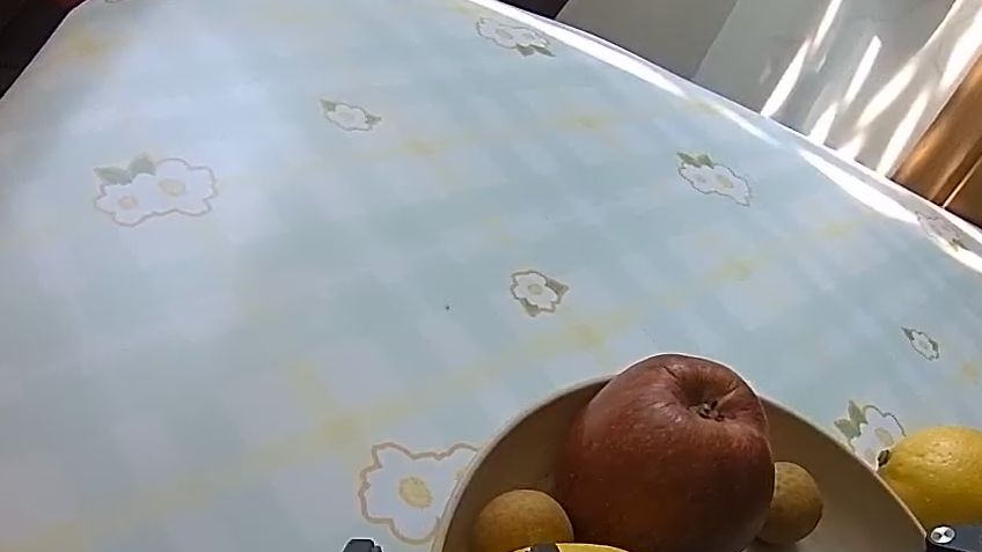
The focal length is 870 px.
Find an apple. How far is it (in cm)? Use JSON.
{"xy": [666, 460], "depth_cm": 21.6}
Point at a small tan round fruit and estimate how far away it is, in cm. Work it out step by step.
Pixel: (524, 516)
Edge pixels: (471, 535), (563, 509)
Size in pixels = √((563 - 471)² + (535 - 509)²) = 96 px
Actual size ≈ 2.6 cm
Depth = focal length × actual size / size in pixels = 870 × 2.6 / 96 = 23.6 cm
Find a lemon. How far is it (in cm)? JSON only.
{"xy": [955, 475], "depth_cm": 27.3}
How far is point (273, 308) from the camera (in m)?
0.28
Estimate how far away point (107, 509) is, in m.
0.22
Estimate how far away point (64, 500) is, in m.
0.21
